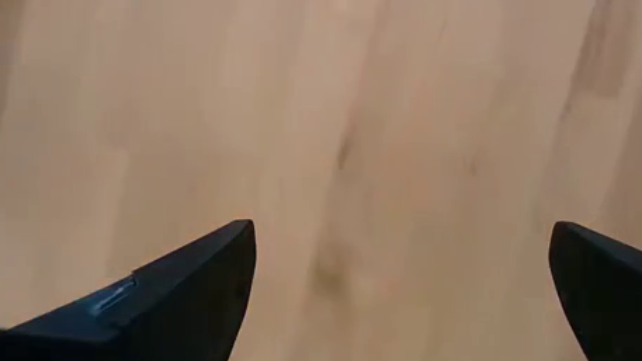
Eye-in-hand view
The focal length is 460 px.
Operator: Judging from the image, how far is pixel (603,354) from pixel (89,249), in centimeters? Just the number.
Robot: 33.2
Operator: Judging from the image, how far is pixel (568,69) from pixel (110,271), in centimeters? Just the number.
Robot: 35.1
Operator: Judging from the image, how far is pixel (521,4) from pixel (212,41), in centimeters? Just the number.
Robot: 21.2
Operator: Distance of pixel (89,249) from the lens, in centimeters? Just the number.
Robot: 33.4
Operator: Tell me the distance between the camera and pixel (603,354). [centimeters] Just the number.
Robot: 8.4
Operator: What's the distance from my viewpoint to pixel (110,271), in centimeters? Just the number.
Robot: 33.4
